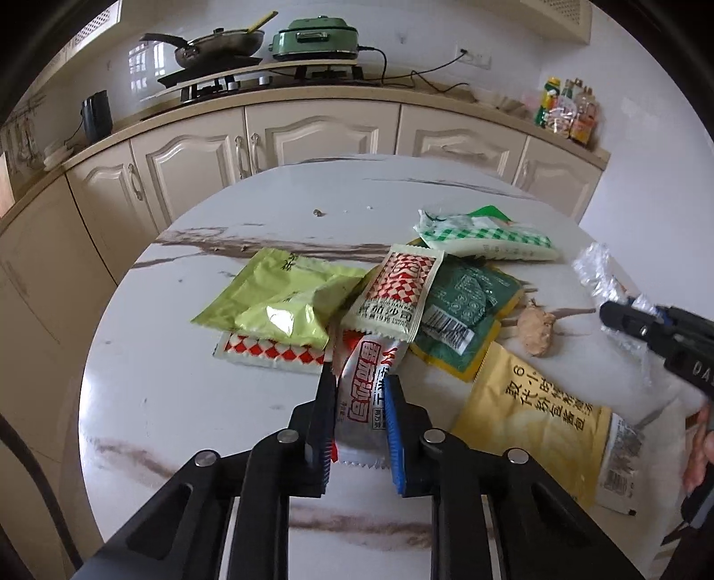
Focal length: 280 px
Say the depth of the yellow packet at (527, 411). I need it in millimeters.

119 mm

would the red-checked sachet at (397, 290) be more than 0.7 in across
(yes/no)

Yes

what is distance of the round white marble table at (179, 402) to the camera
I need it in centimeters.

11.7 cm

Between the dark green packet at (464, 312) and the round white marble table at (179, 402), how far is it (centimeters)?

16.6 cm

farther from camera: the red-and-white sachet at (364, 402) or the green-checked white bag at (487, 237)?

The green-checked white bag

